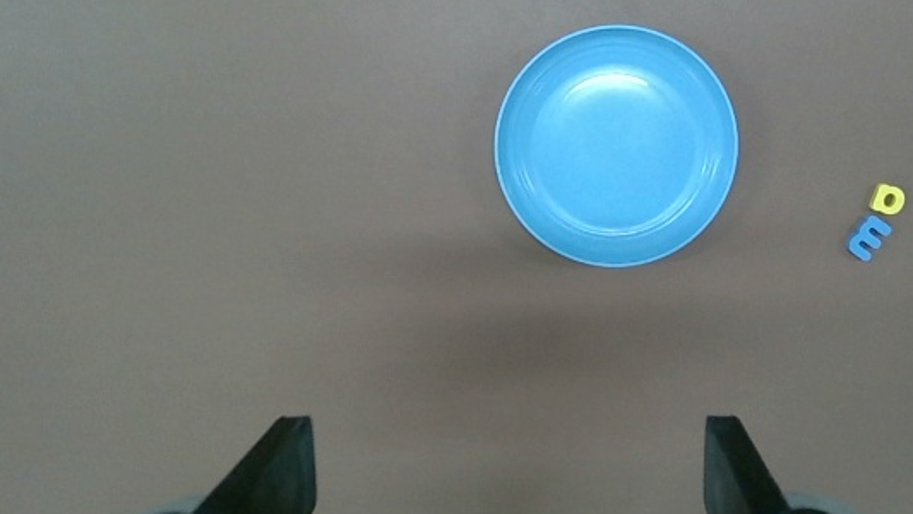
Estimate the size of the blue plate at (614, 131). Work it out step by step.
Actual span ≈ 19.6 cm
Edge pixels: (495, 146), (737, 146)
Span in pixels = 737 - 495 = 242 px
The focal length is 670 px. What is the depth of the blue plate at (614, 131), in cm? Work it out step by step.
Depth = focal length × actual span / span in pixels = 670 × 19.6 / 242 = 54.3 cm
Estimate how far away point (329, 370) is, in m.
0.596
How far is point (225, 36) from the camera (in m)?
0.557
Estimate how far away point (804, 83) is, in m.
0.555
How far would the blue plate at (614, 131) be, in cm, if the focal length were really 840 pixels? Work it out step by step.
Depth = focal length × actual span / span in pixels = 840 × 19.6 / 242 = 68.0 cm
